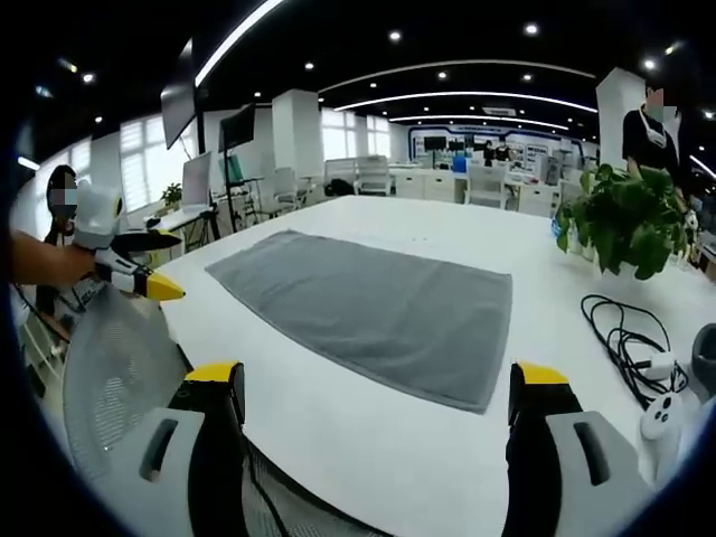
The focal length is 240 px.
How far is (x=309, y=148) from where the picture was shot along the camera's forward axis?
4.338 m

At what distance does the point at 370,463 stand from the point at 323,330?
21.8cm

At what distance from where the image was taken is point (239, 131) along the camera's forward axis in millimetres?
1604

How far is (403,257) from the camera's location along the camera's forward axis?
1.906ft

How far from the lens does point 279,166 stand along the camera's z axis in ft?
14.032

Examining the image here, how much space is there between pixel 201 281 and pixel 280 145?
4.534 meters

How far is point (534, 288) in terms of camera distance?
1.344 feet

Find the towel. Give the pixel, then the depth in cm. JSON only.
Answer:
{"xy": [368, 313], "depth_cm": 38.7}

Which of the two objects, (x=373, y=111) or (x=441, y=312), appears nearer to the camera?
(x=441, y=312)

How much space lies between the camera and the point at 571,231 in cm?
43.5

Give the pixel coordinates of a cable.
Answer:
[625, 330]

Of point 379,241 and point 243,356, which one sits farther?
point 379,241

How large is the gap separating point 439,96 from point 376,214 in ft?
18.875

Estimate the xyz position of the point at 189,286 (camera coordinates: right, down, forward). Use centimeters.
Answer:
(-46.8, 6.5, 47.9)

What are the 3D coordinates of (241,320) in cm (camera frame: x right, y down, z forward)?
(-23.2, 10.6, 37.1)

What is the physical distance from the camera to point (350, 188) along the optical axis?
2.891 meters

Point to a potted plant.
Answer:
[625,219]

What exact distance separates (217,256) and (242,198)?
1940mm

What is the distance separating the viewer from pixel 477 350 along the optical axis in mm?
290

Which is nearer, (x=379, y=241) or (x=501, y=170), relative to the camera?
(x=379, y=241)
